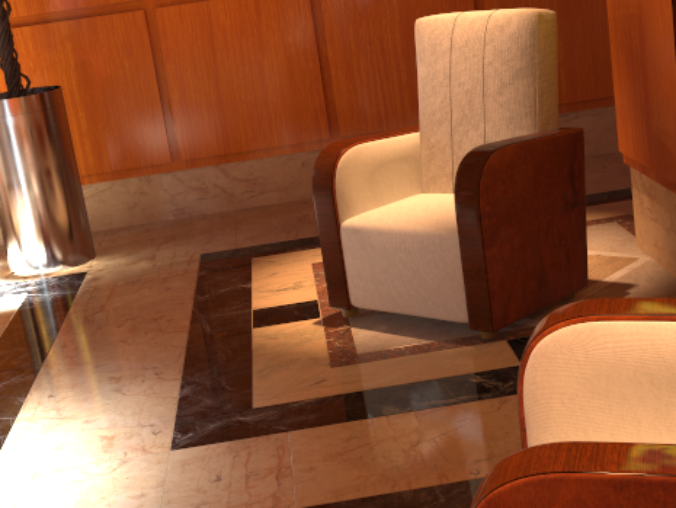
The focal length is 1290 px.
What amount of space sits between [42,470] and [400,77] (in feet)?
11.4

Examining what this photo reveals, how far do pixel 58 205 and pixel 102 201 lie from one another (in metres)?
0.77

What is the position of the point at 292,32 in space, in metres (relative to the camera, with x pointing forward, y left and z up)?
(6.37, 0.22, 1.08)

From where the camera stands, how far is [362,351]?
4.11 metres

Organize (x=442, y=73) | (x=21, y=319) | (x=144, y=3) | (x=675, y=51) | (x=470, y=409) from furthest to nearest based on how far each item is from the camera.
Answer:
(x=144, y=3)
(x=21, y=319)
(x=442, y=73)
(x=675, y=51)
(x=470, y=409)

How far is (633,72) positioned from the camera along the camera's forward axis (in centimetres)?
442

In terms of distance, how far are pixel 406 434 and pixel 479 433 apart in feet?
0.65

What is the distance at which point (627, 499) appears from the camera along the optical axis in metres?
1.62

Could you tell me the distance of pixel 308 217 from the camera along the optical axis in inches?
243

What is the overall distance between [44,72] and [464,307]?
3.12 m

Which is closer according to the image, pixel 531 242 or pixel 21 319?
pixel 531 242

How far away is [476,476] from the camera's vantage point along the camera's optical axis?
3.07 m

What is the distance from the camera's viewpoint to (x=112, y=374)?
4.25 m

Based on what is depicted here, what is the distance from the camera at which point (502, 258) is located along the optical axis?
3.97m

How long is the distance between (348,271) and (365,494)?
1406 mm

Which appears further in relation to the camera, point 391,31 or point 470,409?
point 391,31

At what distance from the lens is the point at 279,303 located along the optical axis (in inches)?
189

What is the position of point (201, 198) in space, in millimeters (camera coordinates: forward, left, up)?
(6575, 691, 278)

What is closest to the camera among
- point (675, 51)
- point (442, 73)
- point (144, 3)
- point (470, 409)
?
point (470, 409)

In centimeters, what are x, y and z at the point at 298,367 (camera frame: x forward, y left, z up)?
(405, 12, -36)

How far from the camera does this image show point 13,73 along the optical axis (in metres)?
5.76

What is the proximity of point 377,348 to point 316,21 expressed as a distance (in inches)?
106

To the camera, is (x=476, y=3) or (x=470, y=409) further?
(x=476, y=3)
